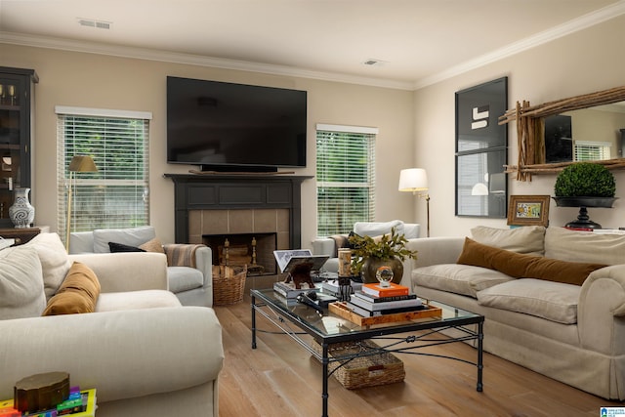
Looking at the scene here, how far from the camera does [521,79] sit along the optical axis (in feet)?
15.3

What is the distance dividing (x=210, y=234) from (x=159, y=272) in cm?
189

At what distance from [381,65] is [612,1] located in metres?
2.35

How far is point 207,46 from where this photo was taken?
15.4 feet

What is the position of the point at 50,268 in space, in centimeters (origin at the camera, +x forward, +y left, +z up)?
(220, 127, -29)

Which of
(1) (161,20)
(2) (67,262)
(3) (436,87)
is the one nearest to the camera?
(2) (67,262)

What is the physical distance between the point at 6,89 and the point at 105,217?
1.47m

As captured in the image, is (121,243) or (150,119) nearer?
(121,243)

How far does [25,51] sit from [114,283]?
112 inches

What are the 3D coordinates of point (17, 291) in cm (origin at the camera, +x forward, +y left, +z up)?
(157, 102, -29)

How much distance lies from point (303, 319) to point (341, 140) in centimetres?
388

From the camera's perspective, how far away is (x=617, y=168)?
3758mm

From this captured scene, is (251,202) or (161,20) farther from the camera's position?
(251,202)

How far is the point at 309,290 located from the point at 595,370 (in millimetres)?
1583

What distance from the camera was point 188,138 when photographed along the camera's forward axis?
4926mm

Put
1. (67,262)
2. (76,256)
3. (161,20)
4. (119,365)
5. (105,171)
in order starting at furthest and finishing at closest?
(105,171)
(161,20)
(76,256)
(67,262)
(119,365)

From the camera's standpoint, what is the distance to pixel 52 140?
177 inches

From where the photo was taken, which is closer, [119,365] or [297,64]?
[119,365]

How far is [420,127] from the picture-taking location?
6.14 m

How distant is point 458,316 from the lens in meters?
2.33

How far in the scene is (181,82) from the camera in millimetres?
4871

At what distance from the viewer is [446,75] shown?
18.4 ft

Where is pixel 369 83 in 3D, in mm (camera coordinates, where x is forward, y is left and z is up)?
(5930, -747, 1634)
